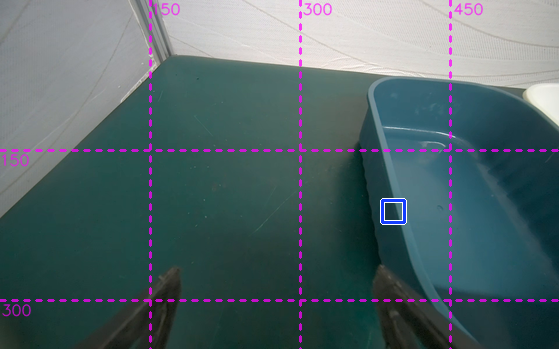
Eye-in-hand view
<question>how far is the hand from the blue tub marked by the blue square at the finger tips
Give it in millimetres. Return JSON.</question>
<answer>{"estimate_mm": 90}</answer>
